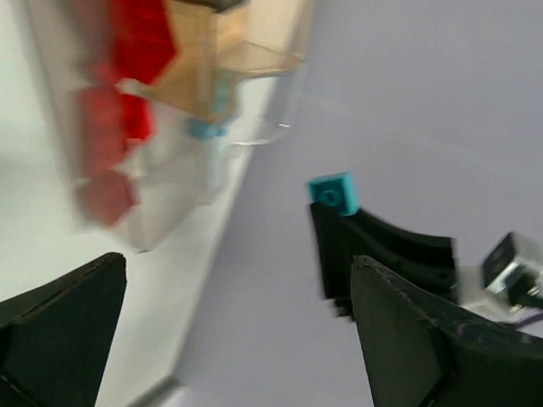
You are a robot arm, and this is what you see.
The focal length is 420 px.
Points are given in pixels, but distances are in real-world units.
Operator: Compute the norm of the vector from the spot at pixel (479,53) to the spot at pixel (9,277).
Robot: about 0.561 meters
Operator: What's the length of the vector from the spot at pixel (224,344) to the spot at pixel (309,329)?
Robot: about 0.144 meters
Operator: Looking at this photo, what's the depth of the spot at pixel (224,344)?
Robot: about 0.659 meters
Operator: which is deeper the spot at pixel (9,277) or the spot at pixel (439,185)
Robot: the spot at pixel (439,185)
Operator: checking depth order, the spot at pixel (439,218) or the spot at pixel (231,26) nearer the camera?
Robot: the spot at pixel (231,26)
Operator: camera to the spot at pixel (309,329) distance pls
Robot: about 0.616 meters
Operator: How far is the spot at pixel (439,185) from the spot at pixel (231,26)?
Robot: about 0.334 meters
